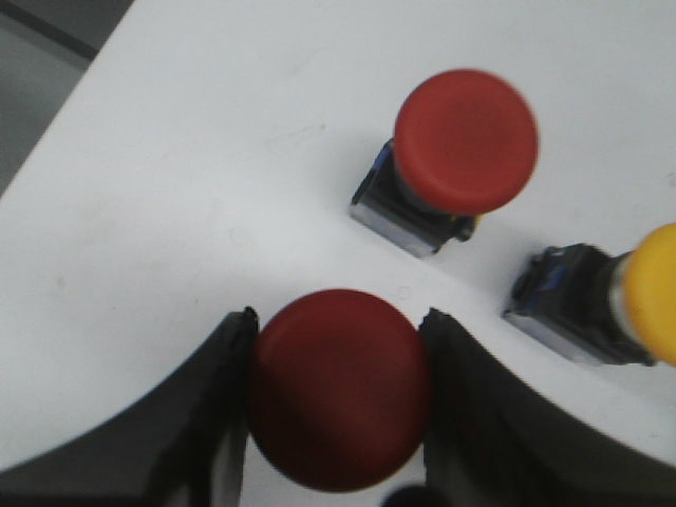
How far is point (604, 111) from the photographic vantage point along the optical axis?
22.6 cm

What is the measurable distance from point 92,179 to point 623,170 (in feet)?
0.70

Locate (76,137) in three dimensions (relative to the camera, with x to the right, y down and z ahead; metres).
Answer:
(-0.099, -0.036, 0.199)

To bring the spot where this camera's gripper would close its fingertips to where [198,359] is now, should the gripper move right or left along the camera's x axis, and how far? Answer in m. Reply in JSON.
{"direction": "left", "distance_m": 0.024}

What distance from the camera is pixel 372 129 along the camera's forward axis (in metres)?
0.21

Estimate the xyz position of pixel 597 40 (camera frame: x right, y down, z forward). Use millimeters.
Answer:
(114, -84, 232)

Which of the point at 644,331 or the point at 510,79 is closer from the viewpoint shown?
the point at 644,331

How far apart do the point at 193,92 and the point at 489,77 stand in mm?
120

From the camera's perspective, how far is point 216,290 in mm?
194

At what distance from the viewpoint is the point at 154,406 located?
75mm

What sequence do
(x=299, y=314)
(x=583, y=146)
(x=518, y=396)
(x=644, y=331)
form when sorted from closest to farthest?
(x=518, y=396), (x=299, y=314), (x=644, y=331), (x=583, y=146)

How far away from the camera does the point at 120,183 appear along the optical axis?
0.649ft

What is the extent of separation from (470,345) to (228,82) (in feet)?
0.51

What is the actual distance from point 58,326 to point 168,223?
0.171ft

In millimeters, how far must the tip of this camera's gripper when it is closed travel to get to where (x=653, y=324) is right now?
82

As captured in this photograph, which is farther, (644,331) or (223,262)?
(223,262)

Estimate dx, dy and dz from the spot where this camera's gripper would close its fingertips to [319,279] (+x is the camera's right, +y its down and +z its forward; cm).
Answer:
(-0.7, -1.5, 8.3)

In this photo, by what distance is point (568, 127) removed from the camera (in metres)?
0.22

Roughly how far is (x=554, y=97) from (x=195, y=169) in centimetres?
15.3

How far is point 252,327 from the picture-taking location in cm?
10.5

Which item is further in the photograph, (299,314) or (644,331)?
(644,331)

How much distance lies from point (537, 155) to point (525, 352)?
0.10 meters

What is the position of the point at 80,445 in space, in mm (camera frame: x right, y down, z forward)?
(-31, 26, 63)

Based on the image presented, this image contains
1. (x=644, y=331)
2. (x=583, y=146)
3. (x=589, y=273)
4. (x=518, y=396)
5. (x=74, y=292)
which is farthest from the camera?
(x=583, y=146)

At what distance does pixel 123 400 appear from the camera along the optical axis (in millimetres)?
185

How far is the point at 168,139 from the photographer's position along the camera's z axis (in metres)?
0.20

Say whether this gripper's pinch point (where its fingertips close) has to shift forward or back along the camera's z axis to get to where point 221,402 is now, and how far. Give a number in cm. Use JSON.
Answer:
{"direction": "back", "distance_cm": 3.4}
